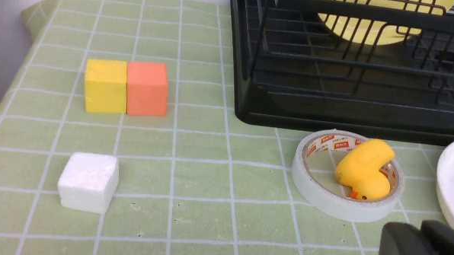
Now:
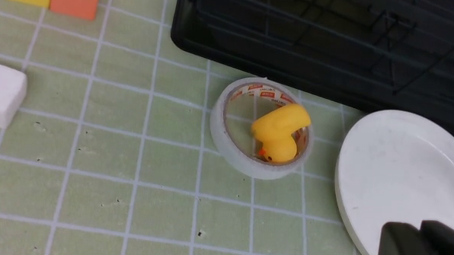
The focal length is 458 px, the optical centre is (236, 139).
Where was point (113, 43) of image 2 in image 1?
[187, 129]
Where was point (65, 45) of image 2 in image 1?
[145, 138]
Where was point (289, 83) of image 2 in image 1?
[360, 132]
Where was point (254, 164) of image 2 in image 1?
[350, 204]
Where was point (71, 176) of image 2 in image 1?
[172, 245]
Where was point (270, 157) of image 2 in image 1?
[364, 197]
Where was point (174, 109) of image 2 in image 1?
[255, 172]
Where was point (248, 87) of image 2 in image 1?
[321, 140]
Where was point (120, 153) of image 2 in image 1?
[214, 218]
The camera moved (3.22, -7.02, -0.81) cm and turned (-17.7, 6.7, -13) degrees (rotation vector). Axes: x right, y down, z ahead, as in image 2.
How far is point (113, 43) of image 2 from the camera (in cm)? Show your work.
In image 1: (187, 129)
Lens distortion: small
Without the rotation = (187, 129) rotated by (17.7, -6.7, 13) degrees = (148, -37)
Shift in y = -37 − 43 = -80 px
Pixels from centre = -37 − 139 = -176 px
Depth = (focal length × move down − pixels from centre × move ahead) ÷ shift = (458 × (-7.02) − (-176) × (-0.81)) ÷ (-80) = (-3215.16 − 142.56) ÷ (-80) = -3357.72 ÷ (-80) = 42.0 cm
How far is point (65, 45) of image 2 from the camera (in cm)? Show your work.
In image 1: (145, 138)
Lens distortion: small
Without the rotation = (145, 138) rotated by (17.7, -6.7, 13) degrees = (100, -39)
Shift in y = -39 − 45 = -84 px
Pixels from centre = -39 − 139 = -178 px
Depth = (focal length × move down − pixels from centre × move ahead) ÷ shift = (458 × (-7.02) − (-178) × (-0.81)) ÷ (-84) = (-3215.16 − 144.18) ÷ (-84) = -3359.34 ÷ (-84) = 40.0 cm
